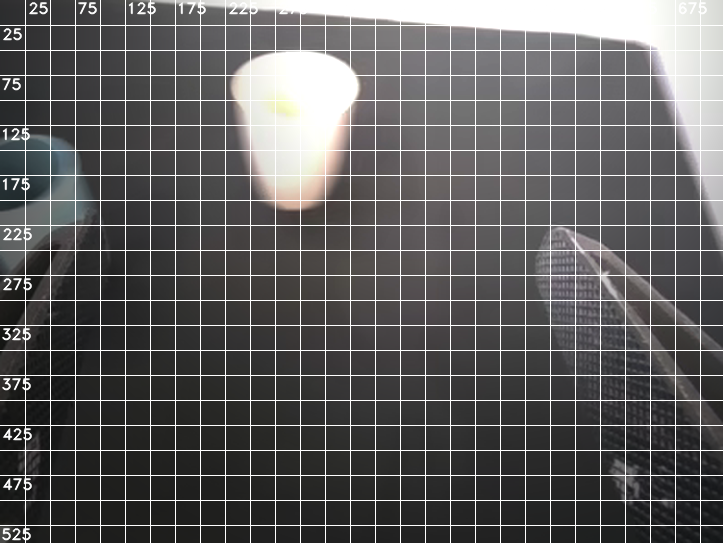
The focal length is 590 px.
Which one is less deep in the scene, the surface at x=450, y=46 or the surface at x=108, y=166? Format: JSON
{"estimate": "surface at x=108, y=166"}
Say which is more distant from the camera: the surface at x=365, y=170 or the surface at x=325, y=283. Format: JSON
{"estimate": "surface at x=365, y=170"}
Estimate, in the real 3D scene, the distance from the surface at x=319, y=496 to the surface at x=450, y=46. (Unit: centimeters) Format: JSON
{"estimate_cm": 48.8}
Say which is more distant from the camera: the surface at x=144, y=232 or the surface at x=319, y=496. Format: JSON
{"estimate": "surface at x=144, y=232"}
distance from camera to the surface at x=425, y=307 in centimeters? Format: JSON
{"estimate_cm": 43.8}
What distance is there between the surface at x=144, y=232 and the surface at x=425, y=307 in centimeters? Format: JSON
{"estimate_cm": 22.5}
